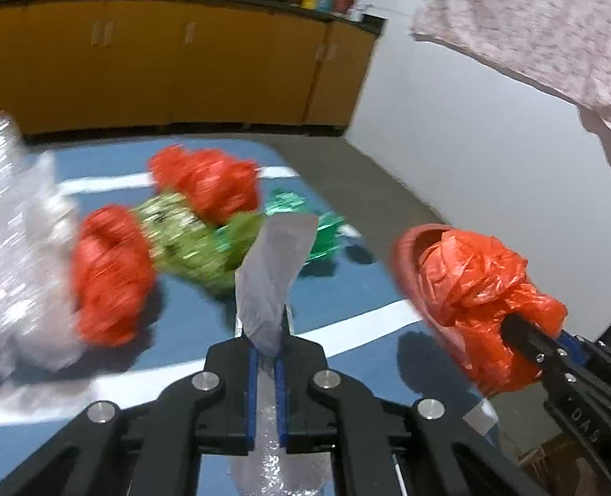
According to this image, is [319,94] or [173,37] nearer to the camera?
[173,37]

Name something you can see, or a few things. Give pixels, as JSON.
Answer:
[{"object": "clear bag", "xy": [272, 276]}]

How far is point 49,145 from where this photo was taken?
1.222 m

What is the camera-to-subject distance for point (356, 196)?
1626 mm

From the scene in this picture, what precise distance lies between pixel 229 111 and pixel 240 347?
179.6cm

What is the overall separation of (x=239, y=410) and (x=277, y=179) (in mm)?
416

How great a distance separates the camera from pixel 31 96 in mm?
1029

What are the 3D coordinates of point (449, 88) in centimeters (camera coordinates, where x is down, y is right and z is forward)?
(-80.1, 76.6, 147.7)

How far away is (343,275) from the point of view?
1.141ft

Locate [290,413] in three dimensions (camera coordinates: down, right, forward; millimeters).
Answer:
(39, -3, 72)

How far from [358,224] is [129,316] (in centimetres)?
129.5

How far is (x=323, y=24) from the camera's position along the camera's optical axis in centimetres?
156.0

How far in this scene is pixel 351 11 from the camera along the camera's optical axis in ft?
5.849

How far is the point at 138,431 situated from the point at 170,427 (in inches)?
0.42

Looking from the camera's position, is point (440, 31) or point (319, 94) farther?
point (319, 94)

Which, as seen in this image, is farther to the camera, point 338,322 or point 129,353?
point 338,322

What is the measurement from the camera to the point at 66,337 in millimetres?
170

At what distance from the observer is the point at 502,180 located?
135.9 centimetres
